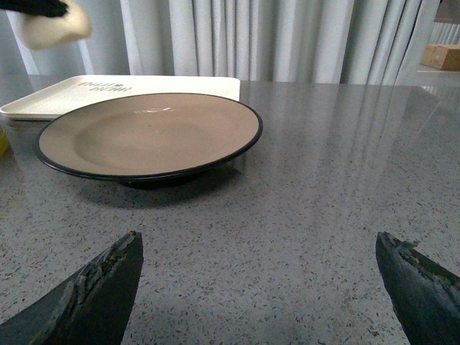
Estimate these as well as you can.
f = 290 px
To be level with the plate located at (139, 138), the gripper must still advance 24cm.
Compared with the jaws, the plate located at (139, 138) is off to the left.
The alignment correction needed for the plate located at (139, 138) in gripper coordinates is 12cm left and 6cm down.
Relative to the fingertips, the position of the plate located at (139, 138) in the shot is higher.
